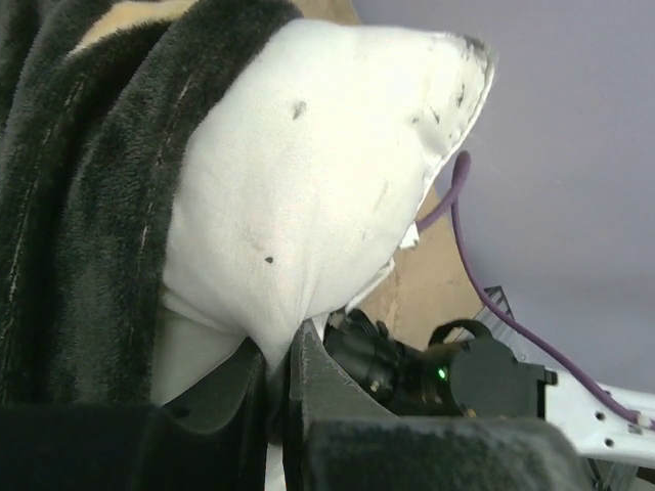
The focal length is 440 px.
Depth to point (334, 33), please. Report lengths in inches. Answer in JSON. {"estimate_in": 5.9}
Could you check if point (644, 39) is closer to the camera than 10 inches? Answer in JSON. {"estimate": false}
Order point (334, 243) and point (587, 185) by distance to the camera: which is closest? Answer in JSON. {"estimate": "point (334, 243)"}
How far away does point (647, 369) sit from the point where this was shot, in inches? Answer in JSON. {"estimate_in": 27.5}
